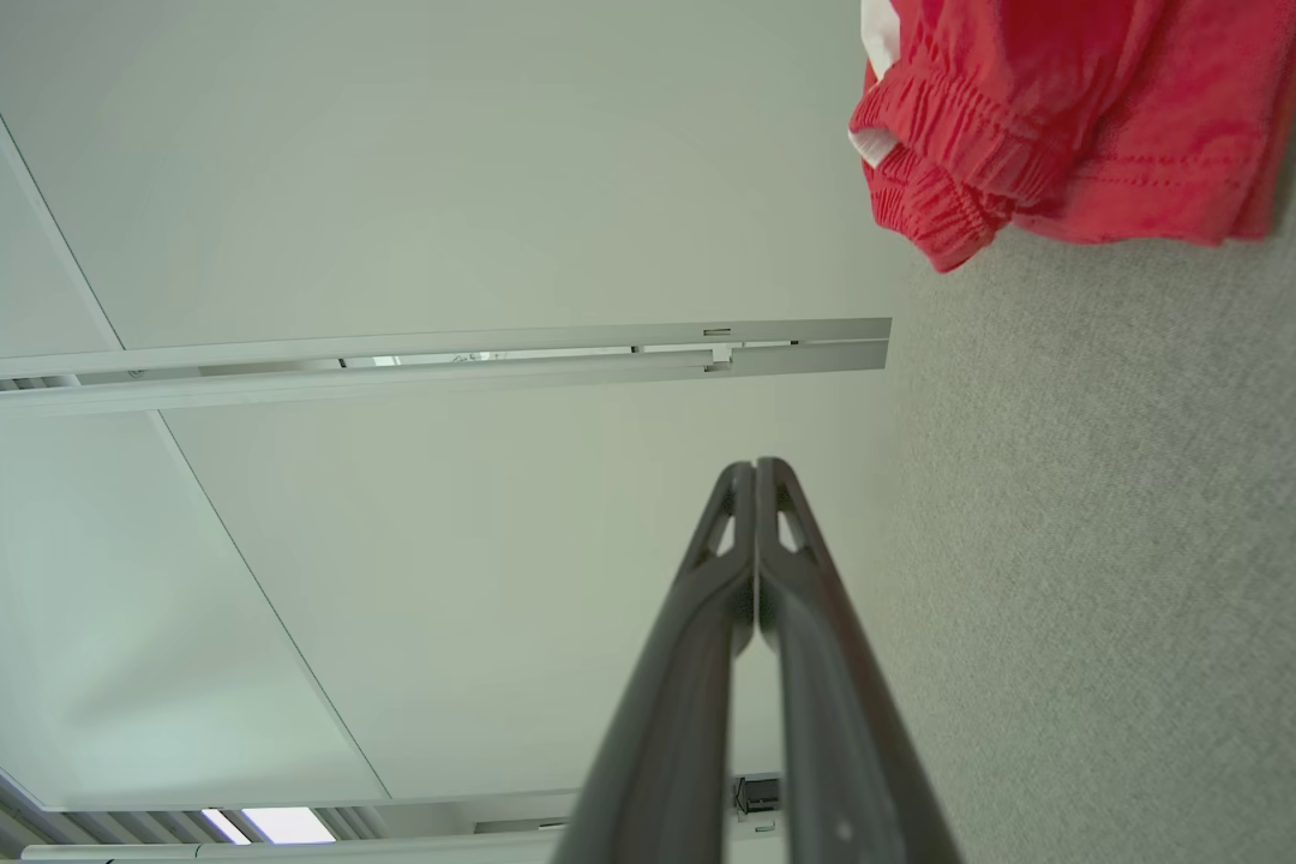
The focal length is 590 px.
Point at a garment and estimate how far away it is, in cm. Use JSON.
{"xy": [1074, 118], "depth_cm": 13.6}
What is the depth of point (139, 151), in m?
0.614
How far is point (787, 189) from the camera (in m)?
0.688
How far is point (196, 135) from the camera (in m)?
0.613
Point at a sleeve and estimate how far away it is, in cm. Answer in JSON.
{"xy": [1009, 73], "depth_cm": 12.7}
